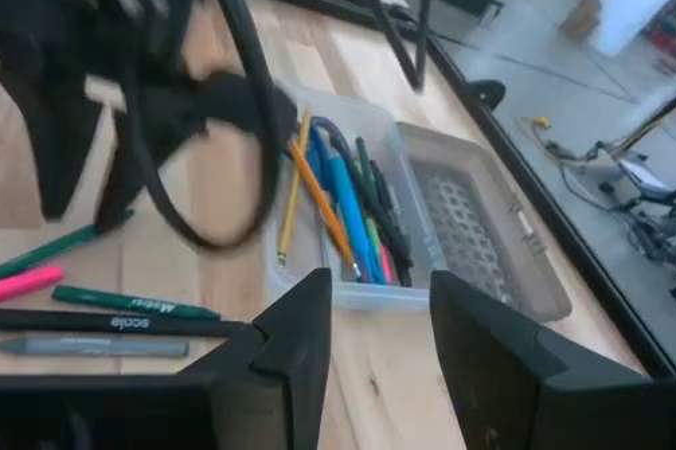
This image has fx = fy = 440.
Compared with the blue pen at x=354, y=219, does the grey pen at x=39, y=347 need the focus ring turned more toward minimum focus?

Yes

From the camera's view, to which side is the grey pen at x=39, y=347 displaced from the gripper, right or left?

Left

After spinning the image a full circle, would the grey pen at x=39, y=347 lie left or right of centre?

Left

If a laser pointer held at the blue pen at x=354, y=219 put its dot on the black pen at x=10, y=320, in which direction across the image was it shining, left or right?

Left

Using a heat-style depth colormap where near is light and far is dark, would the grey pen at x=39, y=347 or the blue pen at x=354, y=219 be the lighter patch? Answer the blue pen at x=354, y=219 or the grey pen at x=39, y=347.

The grey pen

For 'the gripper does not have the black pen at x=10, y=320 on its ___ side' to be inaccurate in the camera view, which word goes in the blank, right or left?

Left

